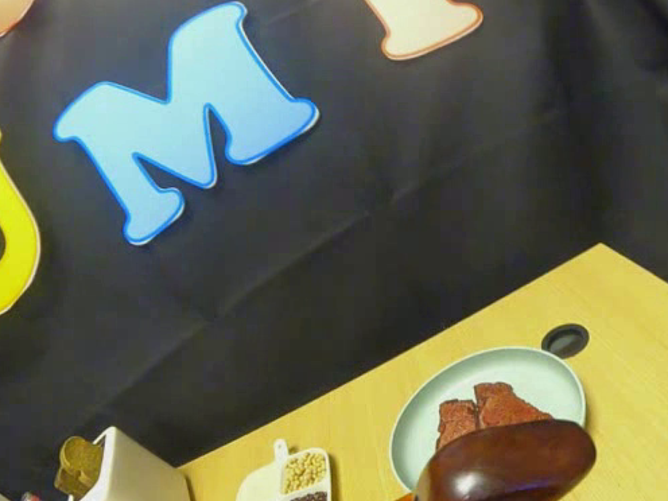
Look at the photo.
Is point 264,352 or point 173,82 the nearer one? point 173,82
Calculate the distance from point 264,352 to point 264,465. Answer in m. A rough figure will do. 0.21
Find the depth of point 635,16. Answer in m. A rough figure will do. 0.44
